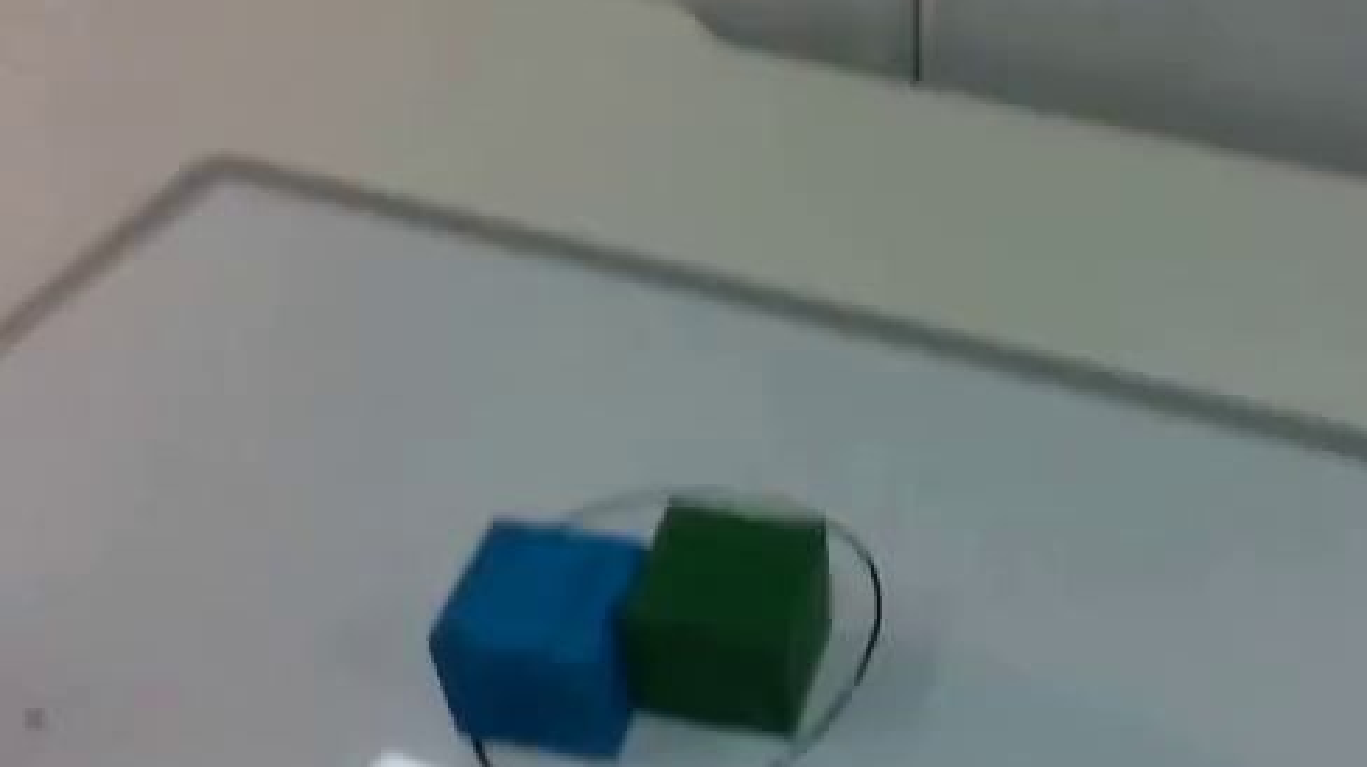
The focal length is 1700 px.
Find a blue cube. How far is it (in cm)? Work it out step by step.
Position in the image: (525, 648)
Edge pixels: (522, 742), (549, 528)
Span in the image = √((549 − 522)² + (742 − 528)²) = 216 px
Physical span ≈ 6.3 cm
Depth = focal length × physical span / span in the image = 1700 × 6.3 / 216 = 49.6 cm
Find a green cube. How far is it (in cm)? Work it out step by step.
Position in the image: (724, 617)
Edge pixels: (711, 723), (742, 516)
Span in the image = √((742 − 711)² + (723 − 516)²) = 209 px
Physical span ≈ 6.3 cm
Depth = focal length × physical span / span in the image = 1700 × 6.3 / 209 = 51.2 cm
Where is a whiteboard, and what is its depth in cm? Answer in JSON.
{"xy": [1197, 631], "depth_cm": 54.2}
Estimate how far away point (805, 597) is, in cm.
49.1
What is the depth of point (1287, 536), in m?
0.573
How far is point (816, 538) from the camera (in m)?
0.501
